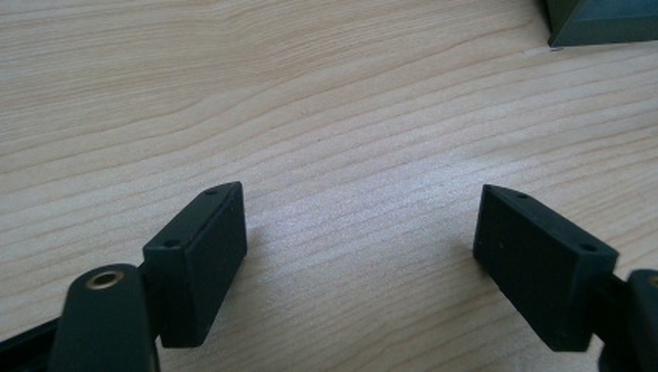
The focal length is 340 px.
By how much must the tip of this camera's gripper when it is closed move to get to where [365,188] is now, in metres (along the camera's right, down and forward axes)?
(0.003, -0.007, 0.006)

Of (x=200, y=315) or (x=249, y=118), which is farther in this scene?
(x=249, y=118)

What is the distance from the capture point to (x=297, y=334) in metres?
0.097

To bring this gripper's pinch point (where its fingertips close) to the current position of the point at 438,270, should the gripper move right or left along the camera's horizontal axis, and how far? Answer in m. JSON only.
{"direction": "right", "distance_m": 0.025}

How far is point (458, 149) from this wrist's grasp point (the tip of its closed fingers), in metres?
0.047

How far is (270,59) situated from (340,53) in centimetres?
3.1

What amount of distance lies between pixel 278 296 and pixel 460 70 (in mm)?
120

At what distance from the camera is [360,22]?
161mm

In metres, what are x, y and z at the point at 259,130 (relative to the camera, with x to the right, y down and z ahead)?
(-0.027, -0.022, 0.131)

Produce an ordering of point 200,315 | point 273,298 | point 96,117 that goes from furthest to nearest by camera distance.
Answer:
point 96,117, point 273,298, point 200,315

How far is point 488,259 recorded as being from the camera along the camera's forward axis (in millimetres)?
93

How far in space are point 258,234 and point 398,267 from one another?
0.047m

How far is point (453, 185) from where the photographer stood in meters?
0.120

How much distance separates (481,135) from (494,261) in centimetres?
6.2

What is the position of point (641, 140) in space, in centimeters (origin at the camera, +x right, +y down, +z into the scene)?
(12.0, -1.8, 12.8)

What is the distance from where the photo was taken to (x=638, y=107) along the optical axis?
13.6 cm

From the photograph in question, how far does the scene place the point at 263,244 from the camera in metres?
0.110

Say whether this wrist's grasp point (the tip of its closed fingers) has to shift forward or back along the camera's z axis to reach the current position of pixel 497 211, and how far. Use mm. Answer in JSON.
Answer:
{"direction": "back", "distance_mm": 30}

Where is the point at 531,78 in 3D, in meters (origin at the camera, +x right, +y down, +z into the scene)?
(0.087, -0.047, 0.144)

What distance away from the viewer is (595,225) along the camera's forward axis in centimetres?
11.3

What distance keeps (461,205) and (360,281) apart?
4.5 centimetres

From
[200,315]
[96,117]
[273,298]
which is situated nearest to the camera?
[200,315]

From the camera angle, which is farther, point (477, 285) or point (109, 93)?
point (109, 93)

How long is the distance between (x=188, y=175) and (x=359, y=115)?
6.9 centimetres

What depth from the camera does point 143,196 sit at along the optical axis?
11.8cm

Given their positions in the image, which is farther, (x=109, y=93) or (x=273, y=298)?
(x=109, y=93)

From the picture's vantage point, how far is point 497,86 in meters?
0.142
